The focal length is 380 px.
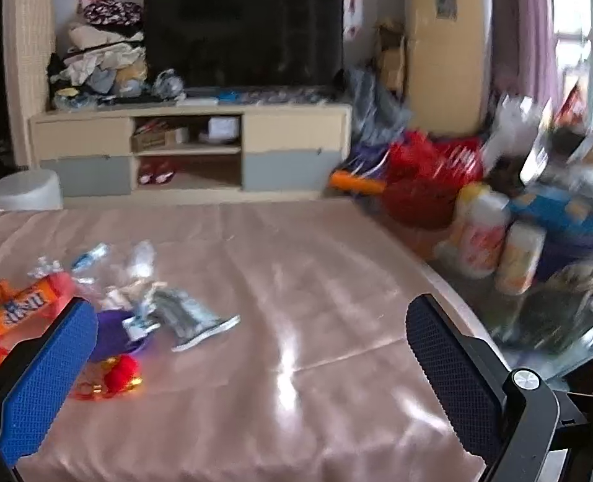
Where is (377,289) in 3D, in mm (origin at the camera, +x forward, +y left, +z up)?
(451, -97, -59)

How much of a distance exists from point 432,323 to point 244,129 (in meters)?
1.572

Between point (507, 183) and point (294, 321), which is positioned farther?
point (507, 183)

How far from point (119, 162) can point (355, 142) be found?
108.1 centimetres

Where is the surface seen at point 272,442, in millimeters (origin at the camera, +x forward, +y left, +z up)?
(255, 13, -150)

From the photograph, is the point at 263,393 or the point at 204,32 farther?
the point at 204,32

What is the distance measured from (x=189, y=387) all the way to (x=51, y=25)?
6.715 ft

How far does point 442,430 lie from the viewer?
26.8 centimetres

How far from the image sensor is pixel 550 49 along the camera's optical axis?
1.330 metres

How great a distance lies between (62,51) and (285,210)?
1819 mm

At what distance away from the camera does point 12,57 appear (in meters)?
1.138

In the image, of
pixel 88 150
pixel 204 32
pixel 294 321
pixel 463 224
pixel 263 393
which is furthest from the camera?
pixel 204 32

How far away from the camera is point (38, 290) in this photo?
316 millimetres

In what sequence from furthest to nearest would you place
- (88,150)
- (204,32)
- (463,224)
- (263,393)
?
(204,32) > (88,150) > (463,224) > (263,393)

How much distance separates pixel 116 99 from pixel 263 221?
1425 millimetres

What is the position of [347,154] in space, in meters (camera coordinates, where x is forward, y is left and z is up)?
(1.714, -0.238, 0.391)

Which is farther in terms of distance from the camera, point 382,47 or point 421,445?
point 382,47

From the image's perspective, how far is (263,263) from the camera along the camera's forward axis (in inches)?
19.55

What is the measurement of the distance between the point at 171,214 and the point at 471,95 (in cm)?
168.9

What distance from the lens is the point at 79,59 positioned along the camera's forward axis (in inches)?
58.49

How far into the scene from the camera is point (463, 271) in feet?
1.604

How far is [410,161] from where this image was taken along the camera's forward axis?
0.613 metres

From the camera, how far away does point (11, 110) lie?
123.9 cm
